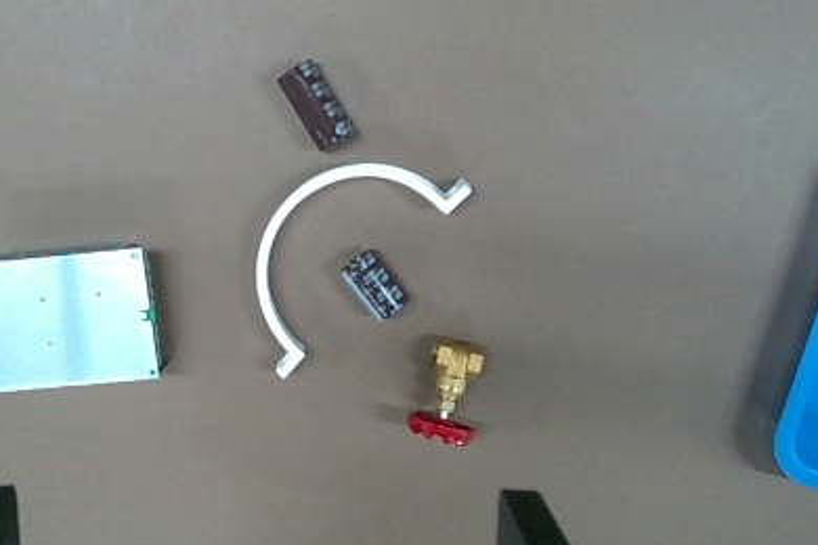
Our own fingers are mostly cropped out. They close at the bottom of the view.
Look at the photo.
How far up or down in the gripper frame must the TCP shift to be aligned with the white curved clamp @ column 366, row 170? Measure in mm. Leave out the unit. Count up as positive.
65
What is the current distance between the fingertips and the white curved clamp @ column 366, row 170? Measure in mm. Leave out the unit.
442
